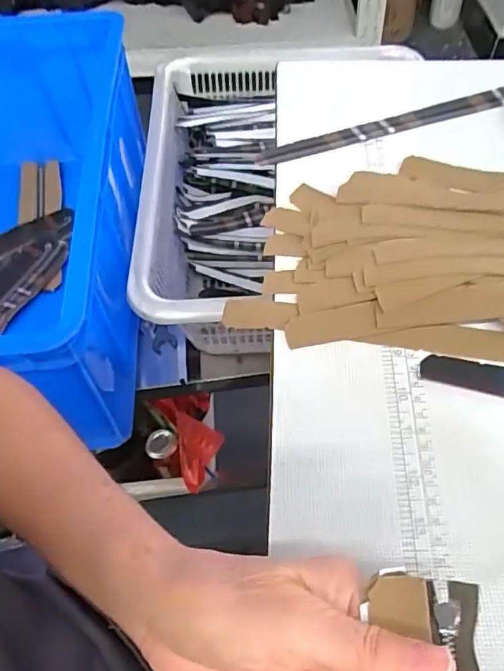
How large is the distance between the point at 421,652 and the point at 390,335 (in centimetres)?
18.7

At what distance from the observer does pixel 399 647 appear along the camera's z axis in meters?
0.179

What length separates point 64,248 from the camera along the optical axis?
0.712 m

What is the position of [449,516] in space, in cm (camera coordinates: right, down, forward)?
(10.2, 9.3, 26.5)

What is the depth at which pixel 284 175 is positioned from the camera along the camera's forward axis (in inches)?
17.19

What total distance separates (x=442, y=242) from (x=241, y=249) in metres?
0.343

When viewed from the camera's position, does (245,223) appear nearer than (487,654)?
No

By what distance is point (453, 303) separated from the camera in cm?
32.3

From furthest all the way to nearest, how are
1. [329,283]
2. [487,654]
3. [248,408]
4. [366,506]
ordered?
[248,408]
[329,283]
[366,506]
[487,654]

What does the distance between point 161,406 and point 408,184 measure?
591 millimetres

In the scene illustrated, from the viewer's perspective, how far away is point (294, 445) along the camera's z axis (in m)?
0.292

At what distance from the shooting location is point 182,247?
65.9 cm

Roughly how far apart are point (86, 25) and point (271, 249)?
500 mm

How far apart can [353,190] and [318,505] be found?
23.1cm

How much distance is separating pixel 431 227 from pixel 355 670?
27.2cm

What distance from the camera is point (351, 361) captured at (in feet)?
1.055

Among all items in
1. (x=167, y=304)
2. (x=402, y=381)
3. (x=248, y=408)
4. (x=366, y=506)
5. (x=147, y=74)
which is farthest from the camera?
(x=147, y=74)

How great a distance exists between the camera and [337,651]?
17.8 cm

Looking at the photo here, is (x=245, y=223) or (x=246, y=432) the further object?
(x=246, y=432)

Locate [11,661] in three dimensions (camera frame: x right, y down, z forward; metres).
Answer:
(-0.107, 0.146, 0.239)

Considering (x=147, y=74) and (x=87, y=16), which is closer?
(x=87, y=16)

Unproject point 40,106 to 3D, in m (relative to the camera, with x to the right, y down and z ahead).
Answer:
(-0.297, -0.324, 0.790)

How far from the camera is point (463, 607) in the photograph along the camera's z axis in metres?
0.196
